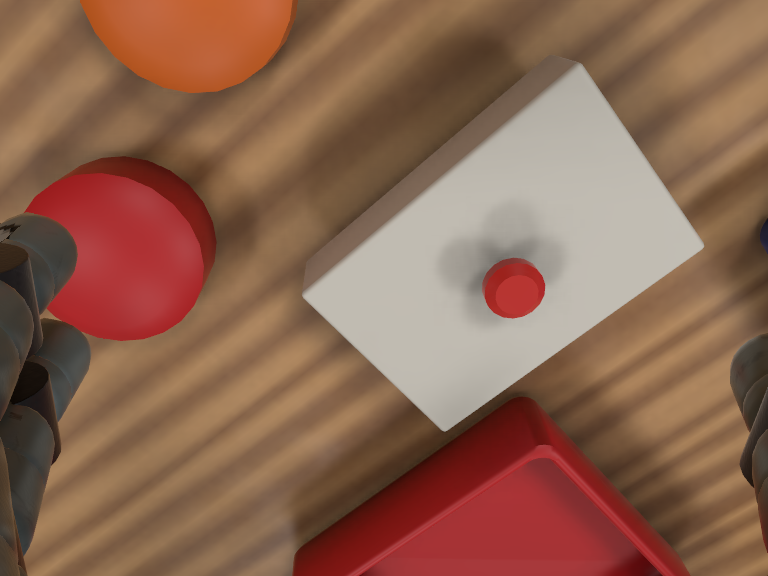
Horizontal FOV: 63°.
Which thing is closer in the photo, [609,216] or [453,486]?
[609,216]

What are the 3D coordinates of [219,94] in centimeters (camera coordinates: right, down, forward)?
(-6.8, -7.9, 25.9)

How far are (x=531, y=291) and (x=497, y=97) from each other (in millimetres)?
92

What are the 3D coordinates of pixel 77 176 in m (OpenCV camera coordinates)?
(-0.118, -0.043, 0.242)

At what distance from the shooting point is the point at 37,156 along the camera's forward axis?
10.45 inches

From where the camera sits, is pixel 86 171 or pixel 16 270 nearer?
pixel 16 270

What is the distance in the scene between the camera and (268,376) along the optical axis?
31.7 cm

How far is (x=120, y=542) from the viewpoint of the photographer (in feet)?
1.175

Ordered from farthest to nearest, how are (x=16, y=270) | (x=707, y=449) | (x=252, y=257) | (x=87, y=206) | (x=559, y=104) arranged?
(x=707, y=449)
(x=252, y=257)
(x=87, y=206)
(x=559, y=104)
(x=16, y=270)

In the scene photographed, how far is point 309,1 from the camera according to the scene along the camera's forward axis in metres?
0.246

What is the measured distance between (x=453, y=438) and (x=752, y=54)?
8.93 inches

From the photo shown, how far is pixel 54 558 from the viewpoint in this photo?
361mm

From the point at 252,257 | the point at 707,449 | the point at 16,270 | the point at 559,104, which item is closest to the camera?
the point at 16,270

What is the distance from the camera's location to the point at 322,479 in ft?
1.138

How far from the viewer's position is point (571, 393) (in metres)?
0.331

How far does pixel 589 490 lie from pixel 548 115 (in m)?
0.182

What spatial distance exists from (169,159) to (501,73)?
14.5 cm

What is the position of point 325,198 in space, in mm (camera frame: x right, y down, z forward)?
(-26, -40, 280)

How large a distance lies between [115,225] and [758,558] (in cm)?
41.5

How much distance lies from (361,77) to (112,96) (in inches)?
4.01

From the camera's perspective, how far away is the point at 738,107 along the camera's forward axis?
0.273m

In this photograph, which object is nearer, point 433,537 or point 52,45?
point 52,45

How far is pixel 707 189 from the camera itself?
28.8 centimetres
